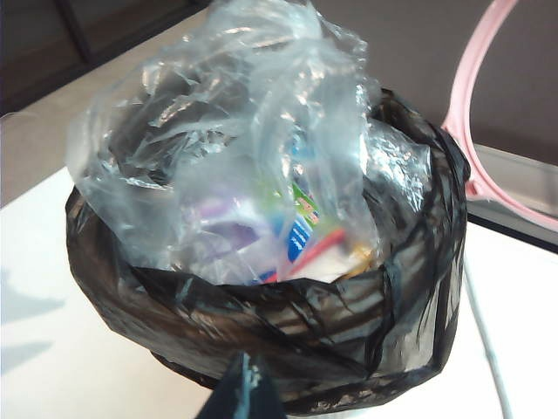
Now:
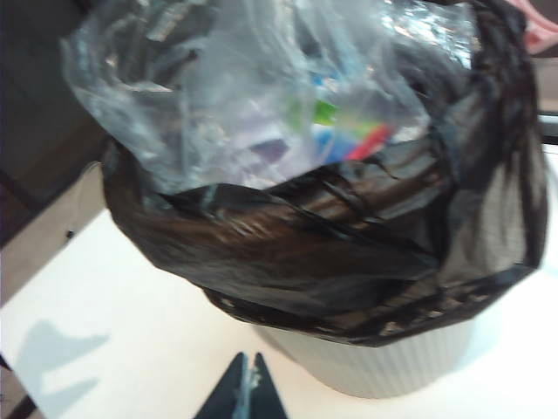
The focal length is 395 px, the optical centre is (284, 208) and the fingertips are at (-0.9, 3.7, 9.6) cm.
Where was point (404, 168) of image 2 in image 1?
[357, 302]
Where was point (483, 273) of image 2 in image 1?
[397, 369]
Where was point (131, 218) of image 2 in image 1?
[99, 288]
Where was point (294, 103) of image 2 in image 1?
[276, 221]
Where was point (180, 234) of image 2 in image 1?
[149, 321]
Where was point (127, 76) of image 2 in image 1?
[119, 148]
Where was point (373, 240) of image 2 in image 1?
[322, 356]
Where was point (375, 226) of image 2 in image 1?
[326, 346]
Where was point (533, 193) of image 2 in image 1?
[446, 311]
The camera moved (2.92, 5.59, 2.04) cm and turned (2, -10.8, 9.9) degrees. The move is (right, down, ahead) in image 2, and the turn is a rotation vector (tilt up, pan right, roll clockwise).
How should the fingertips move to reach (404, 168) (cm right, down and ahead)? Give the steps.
Same point in image 1: (357, 302)
Lens distortion: small
Without the rotation = (357, 302) rotated by (-2, 10.8, -9.9) degrees = (456, 301)
Disparity in y = 301 - 168 = 133 px
Pixels from centre = 301 - 208 = 93 px
Depth = (focal length · move down - pixels from centre · move ahead) / disparity = (395 · 5.59 - 93 · 2.04) / 133 = (2208.05 - 189.72) / 133 = 2018.33 / 133 = 15.2 cm
Right of the camera = (x - centre x) · depth / focal length = (404 - 284) · 15.2 / 395 = 4.6 cm
Down from the camera = (y - centre y) · depth / focal length = (168 - 208) · 15.2 / 395 = -1.5 cm
Offset = (right, down, depth) - fingertips = (4.6, -1.5, 15.2) - (-0.9, 3.7, 9.6) = (5.5, -5.2, 5.6) cm
Would closing now pinch that exact spot? no
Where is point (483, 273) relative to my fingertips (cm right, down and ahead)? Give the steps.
Same point in image 1: (397, 369)
Lens distortion: small
Without the rotation = (397, 369) rotated by (-2, 10.8, -9.9) degrees = (516, 369)
Disparity in y = 369 - 273 = 96 px
Pixels from centre = 369 - 208 = 161 px
Depth = (focal length · move down - pixels from centre · move ahead) / disparity = (395 · 5.59 - 161 · 2.04) / 96 = (2208.05 - 328.44) / 96 = 1879.61 / 96 = 19.6 cm
Right of the camera = (x - centre x) · depth / focal length = (483 - 284) · 19.6 / 395 = 9.9 cm
Down from the camera = (y - centre y) · depth / focal length = (273 - 208) · 19.6 / 395 = 3.2 cm
Offset = (right, down, depth) - fingertips = (9.9, 3.2, 19.6) - (-0.9, 3.7, 9.6) = (10.8, -0.5, 10.0) cm
Would closing now pinch that exact spot? no
